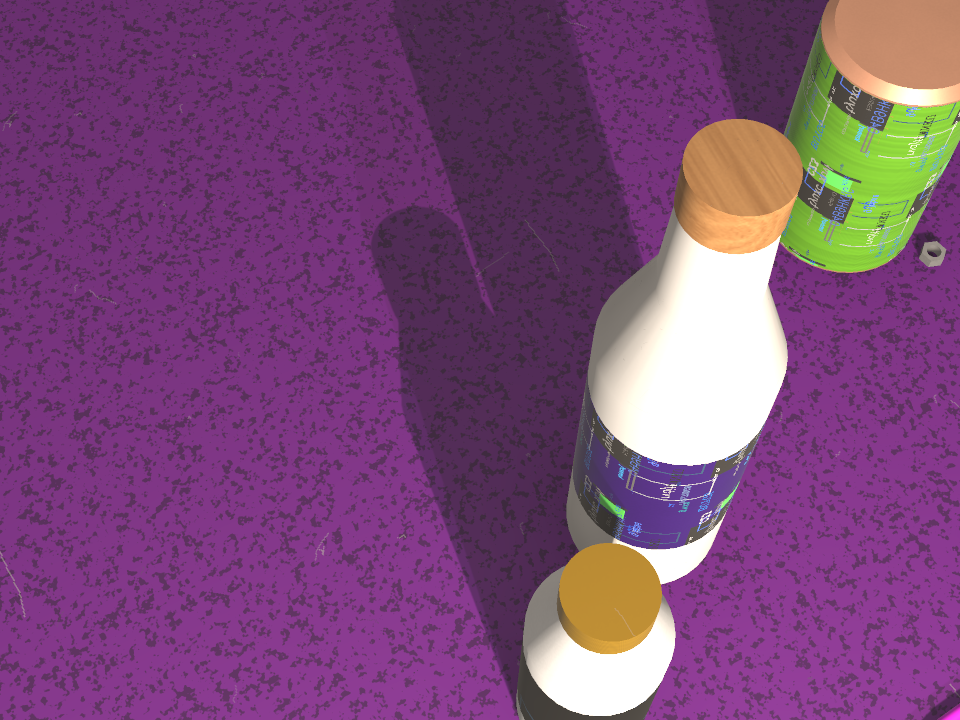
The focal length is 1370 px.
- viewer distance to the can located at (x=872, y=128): 0.511 m
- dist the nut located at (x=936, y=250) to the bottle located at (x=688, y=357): 0.259 m
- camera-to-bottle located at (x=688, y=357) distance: 0.391 m
